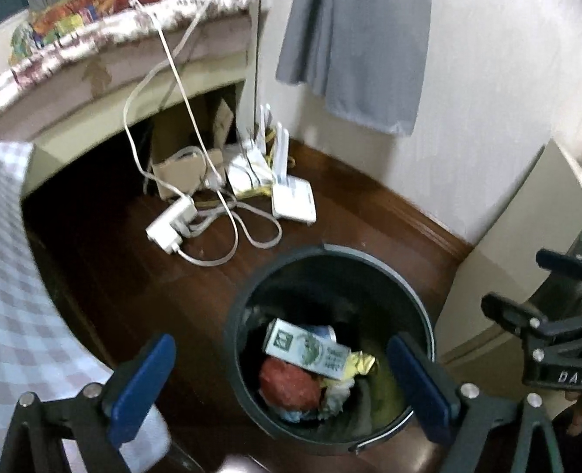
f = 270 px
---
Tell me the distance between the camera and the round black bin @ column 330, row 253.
I'd say 33.0 centimetres.
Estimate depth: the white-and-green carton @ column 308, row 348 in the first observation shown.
Roughly 36.7 centimetres from the viewpoint.
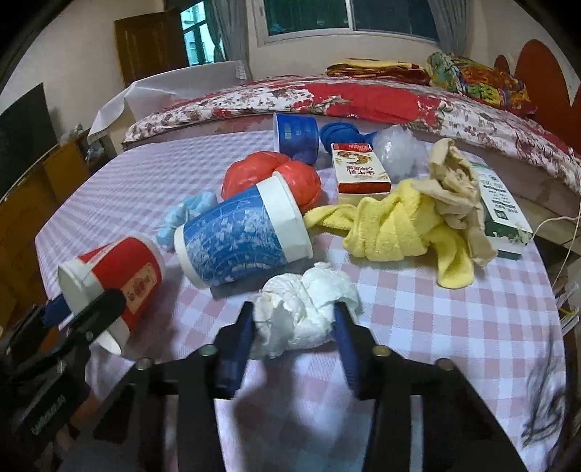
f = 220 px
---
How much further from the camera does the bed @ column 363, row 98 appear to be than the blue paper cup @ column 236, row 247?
Depth difference is 24.5 centimetres.
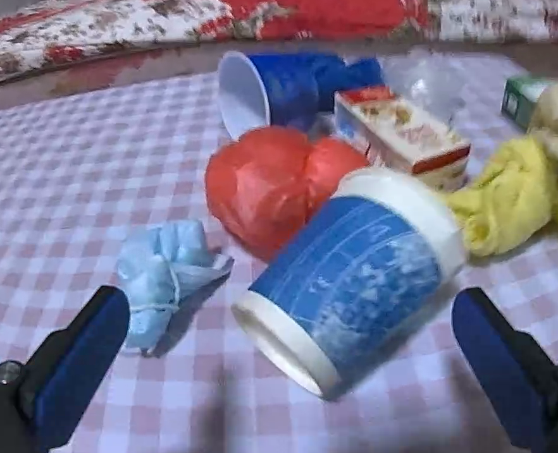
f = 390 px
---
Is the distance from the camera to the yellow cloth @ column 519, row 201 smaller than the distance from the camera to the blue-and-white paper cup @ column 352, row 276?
no
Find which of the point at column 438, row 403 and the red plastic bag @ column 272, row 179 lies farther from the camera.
the red plastic bag @ column 272, row 179
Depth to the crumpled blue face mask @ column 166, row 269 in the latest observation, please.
I'd say 18.2 centimetres.
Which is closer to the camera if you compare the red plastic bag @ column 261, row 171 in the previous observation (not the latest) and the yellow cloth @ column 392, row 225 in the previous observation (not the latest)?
I'd say the yellow cloth.
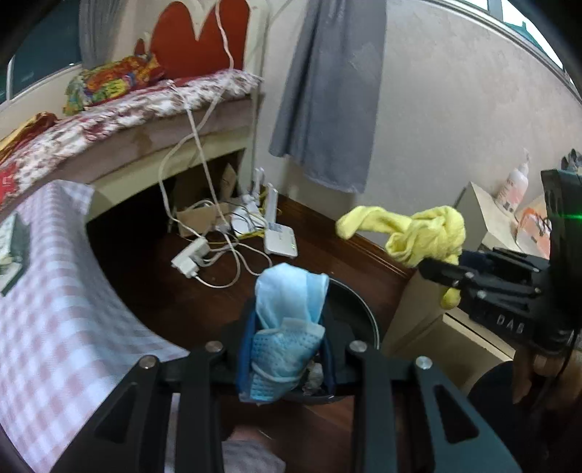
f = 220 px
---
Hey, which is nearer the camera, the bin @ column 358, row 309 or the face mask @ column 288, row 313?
Closer: the face mask
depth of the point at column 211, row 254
I'd estimate 74.1 centimetres.
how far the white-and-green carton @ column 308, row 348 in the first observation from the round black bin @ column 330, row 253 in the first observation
I'd say 14.8 centimetres.
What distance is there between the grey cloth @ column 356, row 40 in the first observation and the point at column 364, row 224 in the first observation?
Estimated: 47.6 centimetres.
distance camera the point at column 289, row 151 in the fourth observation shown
The camera is 62.2 centimetres from the point at column 289, row 151 in the fourth observation shown.
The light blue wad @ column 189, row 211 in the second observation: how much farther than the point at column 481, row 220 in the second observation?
The light blue wad @ column 189, row 211 in the second observation is farther by 10.4 centimetres.
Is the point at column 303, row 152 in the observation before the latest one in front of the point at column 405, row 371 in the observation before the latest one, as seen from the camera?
no
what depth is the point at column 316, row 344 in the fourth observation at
Approximately 8.7 centimetres.
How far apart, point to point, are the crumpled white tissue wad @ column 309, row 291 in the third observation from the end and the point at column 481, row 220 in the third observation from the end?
12.0 centimetres or so.
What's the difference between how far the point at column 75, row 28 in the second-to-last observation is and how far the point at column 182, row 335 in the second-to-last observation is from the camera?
Roughly 25.6 centimetres.
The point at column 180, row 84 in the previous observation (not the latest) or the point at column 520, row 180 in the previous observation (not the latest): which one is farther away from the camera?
The point at column 180, row 84 in the previous observation (not the latest), it's more distant.
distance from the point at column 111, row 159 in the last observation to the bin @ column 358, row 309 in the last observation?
My estimate is 66.5 centimetres.
